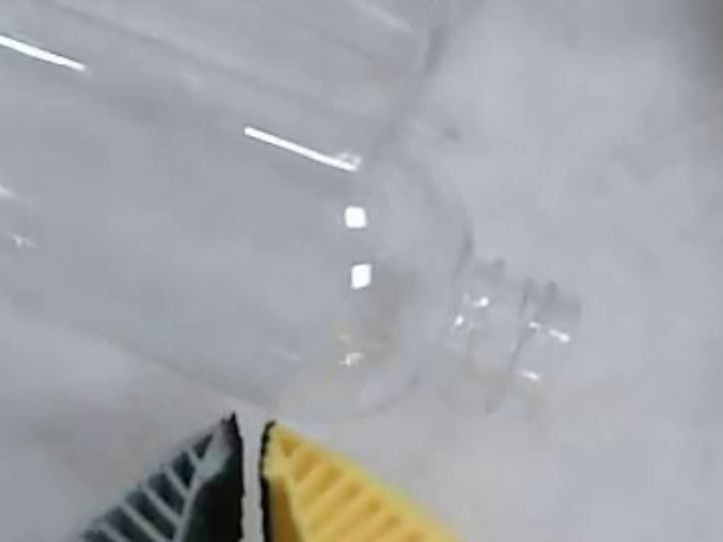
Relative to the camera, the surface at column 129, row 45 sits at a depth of 151 mm.
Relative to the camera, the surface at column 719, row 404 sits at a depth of 138 mm.
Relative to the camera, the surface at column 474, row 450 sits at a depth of 138 mm.
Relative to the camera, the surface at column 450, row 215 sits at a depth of 143 mm.
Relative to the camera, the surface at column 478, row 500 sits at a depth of 136 mm.
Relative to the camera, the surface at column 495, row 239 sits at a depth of 143 mm.
